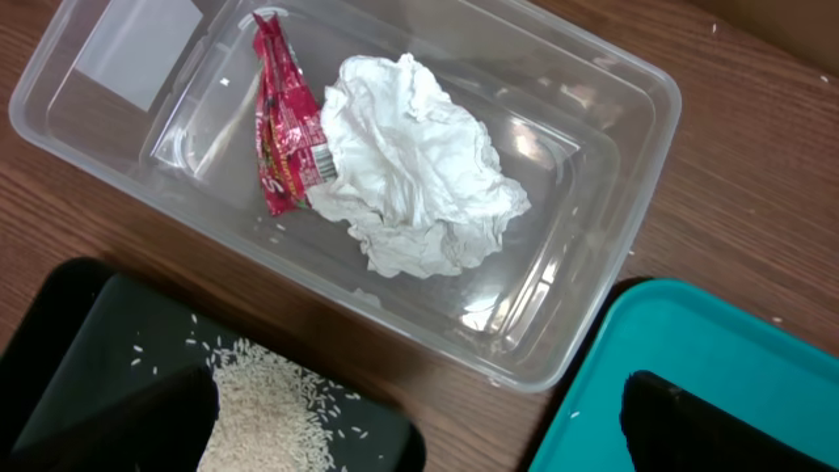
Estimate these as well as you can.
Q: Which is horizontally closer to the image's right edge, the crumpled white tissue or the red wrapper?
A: the crumpled white tissue
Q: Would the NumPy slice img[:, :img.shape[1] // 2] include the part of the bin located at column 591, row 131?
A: no
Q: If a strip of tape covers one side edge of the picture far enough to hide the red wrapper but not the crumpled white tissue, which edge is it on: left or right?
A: left
